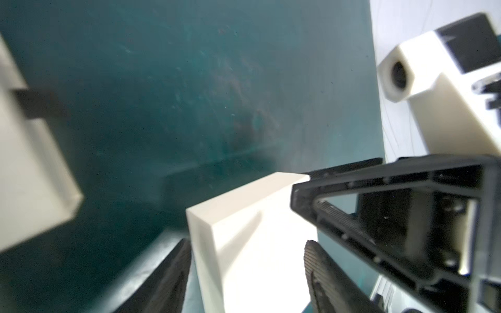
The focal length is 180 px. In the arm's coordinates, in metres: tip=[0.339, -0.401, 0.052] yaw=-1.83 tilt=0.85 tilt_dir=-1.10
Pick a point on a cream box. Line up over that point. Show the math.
Cream box: pixel (238, 216)
Where the gripper would land: (248, 250)
Error right in the picture ≈ -0.008 m
Error up in the picture ≈ 0.019 m
Picture right, in the arm's axes = (cos(yaw), sin(yaw)) = (cos(-1.83), sin(-1.83)) = (-0.256, -0.967)
Picture up, in the arm's axes = (-sin(yaw), cos(yaw)) = (0.967, -0.256)
Move = error right * picture right + error up * picture up = -0.008 * (-0.256, -0.967) + 0.019 * (0.967, -0.256) = (0.020, 0.003) m
Target = tip + move = (0.339, -0.401) + (0.020, 0.003) = (0.359, -0.398) m
Distance to move = sqrt(0.020^2 + 0.003^2) = 0.02022 m
Lined up already (within 0.02 m)? 0.02022 >= 0.02, so no
